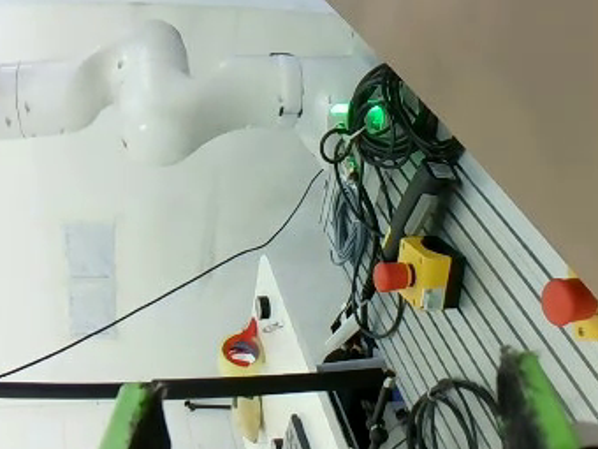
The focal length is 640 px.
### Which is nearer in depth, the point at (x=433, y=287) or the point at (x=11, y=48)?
The point at (x=433, y=287)

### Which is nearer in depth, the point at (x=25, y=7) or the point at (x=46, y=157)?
The point at (x=25, y=7)

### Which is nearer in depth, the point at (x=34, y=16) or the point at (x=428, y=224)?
The point at (x=428, y=224)

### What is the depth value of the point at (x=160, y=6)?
1.08 m

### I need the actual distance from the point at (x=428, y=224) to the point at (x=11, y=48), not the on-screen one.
0.82 m

